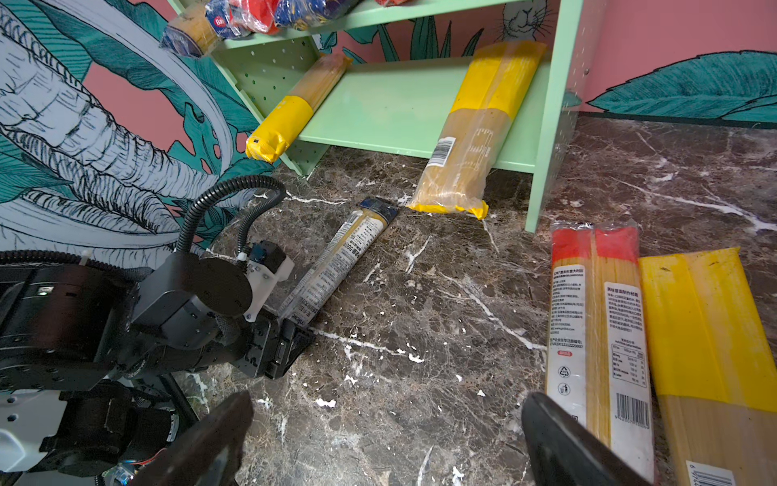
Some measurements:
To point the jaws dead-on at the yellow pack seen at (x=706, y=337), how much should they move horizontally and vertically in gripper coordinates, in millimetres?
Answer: right: 297; down: 90
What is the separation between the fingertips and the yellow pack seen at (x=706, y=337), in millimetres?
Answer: 335
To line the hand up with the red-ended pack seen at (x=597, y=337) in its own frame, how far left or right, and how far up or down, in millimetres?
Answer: right: 216; down: 107
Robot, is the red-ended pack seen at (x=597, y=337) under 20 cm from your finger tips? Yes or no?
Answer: No.
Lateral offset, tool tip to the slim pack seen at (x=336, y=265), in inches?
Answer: left: 2.9
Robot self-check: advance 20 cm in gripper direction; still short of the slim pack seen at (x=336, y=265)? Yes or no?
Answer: Yes.
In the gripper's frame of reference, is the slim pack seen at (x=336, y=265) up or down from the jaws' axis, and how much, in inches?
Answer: down: 5.0
